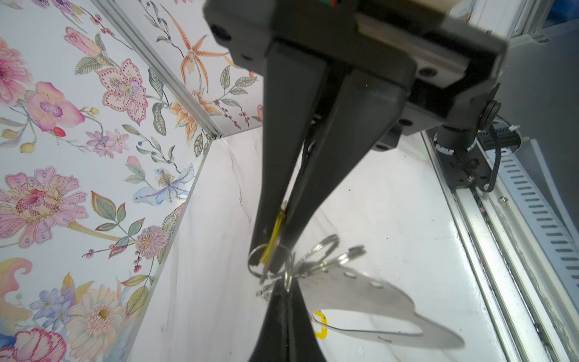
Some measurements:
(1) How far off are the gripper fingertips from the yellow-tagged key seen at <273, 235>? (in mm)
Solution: 34
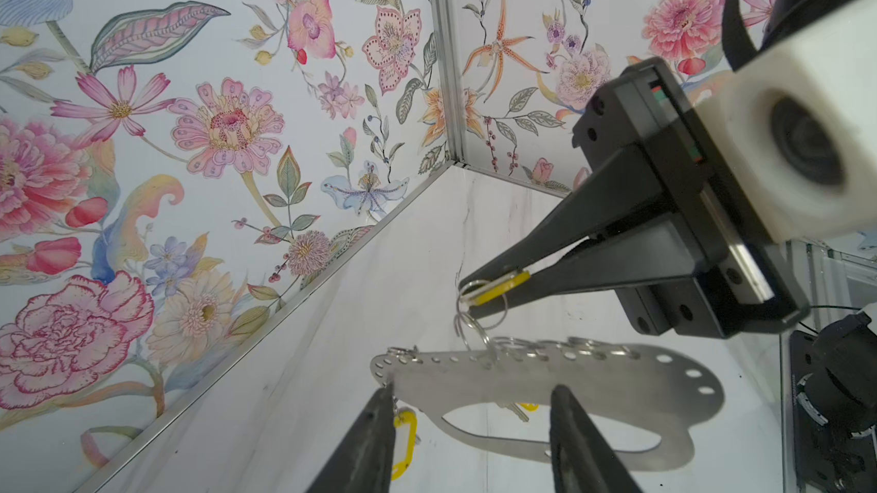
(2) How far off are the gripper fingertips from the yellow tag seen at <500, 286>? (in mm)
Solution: 39
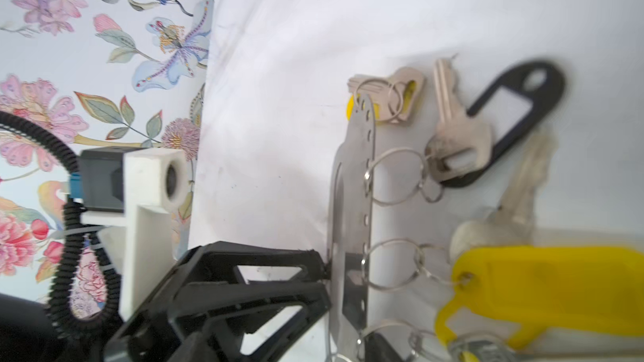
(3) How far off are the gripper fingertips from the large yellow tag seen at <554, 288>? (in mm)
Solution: 83
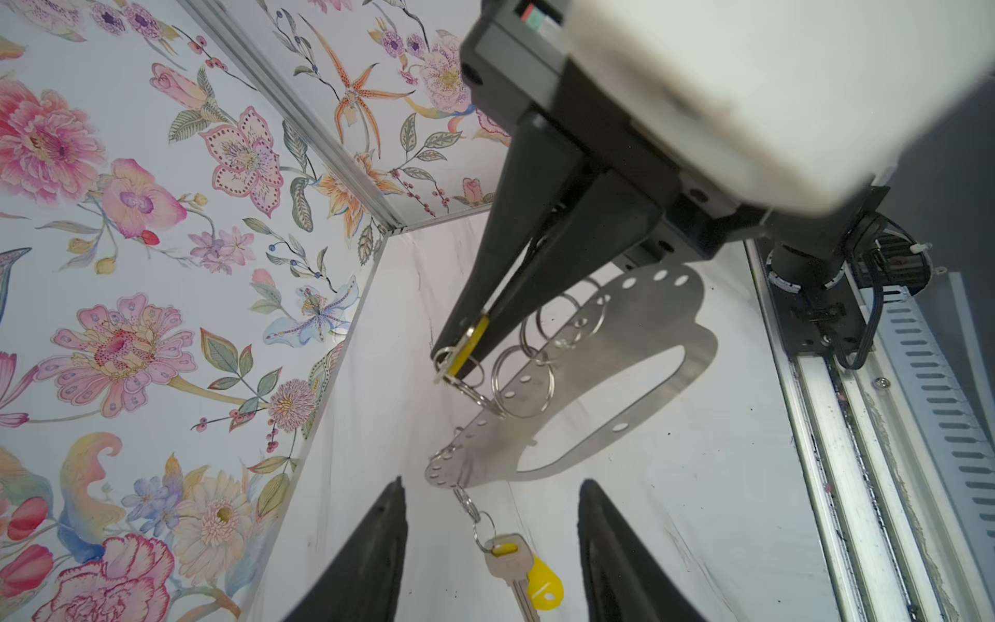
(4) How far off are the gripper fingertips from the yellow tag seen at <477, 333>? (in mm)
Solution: 45
